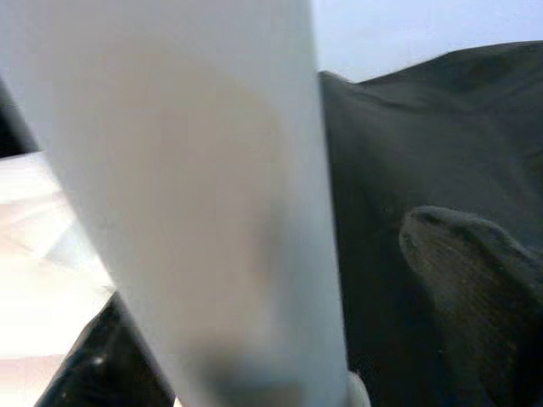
Operator: Along the viewing direction, how far away is the surface at (527, 272)? [cm] Reply in plain English.
Robot: Measured from the camera, the surface at (527, 272) is 6.2 cm away.
Operator: 3 cm — is the surface at (524, 282) closer than that to the camera?
Robot: No
Operator: How much distance separates the camera from the surface at (107, 375)? [cm] Reply in plain English.
Robot: The surface at (107, 375) is at a depth of 6.1 cm.
Operator: Can you tell how far the surface at (470, 229) is from the camera? [cm] Reply in plain English.
Robot: The z-distance from the camera to the surface at (470, 229) is 7.4 cm.
Operator: From the camera, how far is the surface at (104, 351)? [cm] Reply in plain English.
Robot: The range from the camera to the surface at (104, 351) is 6.2 cm.
Operator: Quick one: depth of the surface at (512, 352)? [cm] Reply in plain English.
Robot: Measured from the camera, the surface at (512, 352) is 6.1 cm away.
